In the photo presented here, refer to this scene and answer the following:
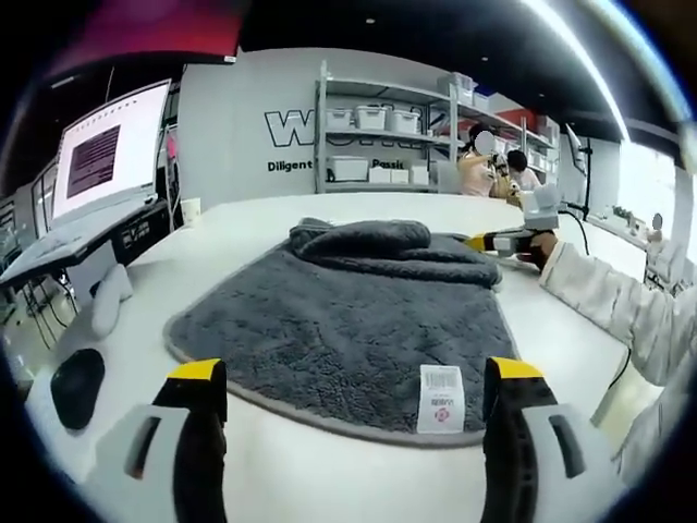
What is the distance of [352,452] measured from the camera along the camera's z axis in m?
0.10

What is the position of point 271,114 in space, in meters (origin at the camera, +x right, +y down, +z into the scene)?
(-0.962, -1.735, 2.214)

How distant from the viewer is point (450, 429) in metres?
0.10

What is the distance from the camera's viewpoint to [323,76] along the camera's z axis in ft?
5.50

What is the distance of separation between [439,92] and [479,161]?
196.5 cm

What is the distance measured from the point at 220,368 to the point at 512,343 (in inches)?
9.10

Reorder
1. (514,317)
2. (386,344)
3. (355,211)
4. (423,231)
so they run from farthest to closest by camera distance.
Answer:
1. (355,211)
2. (423,231)
3. (514,317)
4. (386,344)

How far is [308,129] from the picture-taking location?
2.42 m

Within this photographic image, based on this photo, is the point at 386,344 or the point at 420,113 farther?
the point at 420,113

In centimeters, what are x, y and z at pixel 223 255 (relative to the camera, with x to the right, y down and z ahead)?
(-23.1, -1.0, 36.6)

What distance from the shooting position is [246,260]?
0.34 m

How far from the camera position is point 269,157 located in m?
2.42

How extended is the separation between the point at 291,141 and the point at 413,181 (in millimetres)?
1548

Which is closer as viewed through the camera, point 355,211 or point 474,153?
point 355,211

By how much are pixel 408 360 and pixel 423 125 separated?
335.4cm

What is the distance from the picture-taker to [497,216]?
0.75 metres

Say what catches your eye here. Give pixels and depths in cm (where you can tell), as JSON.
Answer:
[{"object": "white label", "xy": [440, 399], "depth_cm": 12.7}, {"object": "lit monitor", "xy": [109, 147]}, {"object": "white sleeve", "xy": [610, 309]}, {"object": "white worktop", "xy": [241, 222], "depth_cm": 58.4}, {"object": "dark mouse", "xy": [77, 387]}, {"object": "grey towel", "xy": [349, 317], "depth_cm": 21.6}]

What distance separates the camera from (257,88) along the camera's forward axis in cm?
200.2
